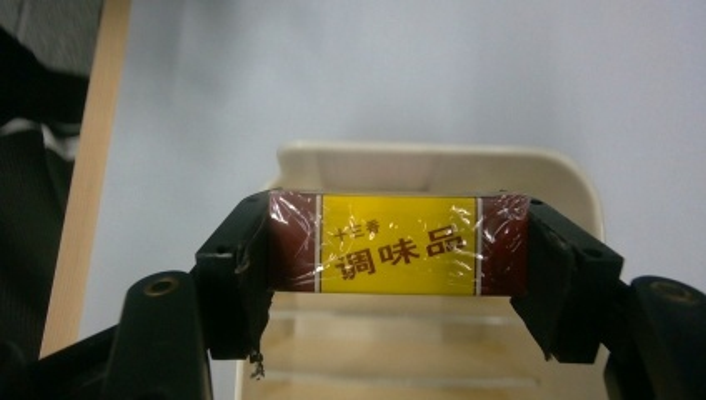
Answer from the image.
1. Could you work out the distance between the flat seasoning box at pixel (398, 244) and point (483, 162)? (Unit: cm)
Around 9.4 cm
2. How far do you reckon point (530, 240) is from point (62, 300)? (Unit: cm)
Around 26.8 cm
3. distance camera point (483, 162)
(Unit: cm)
Around 14.9 cm
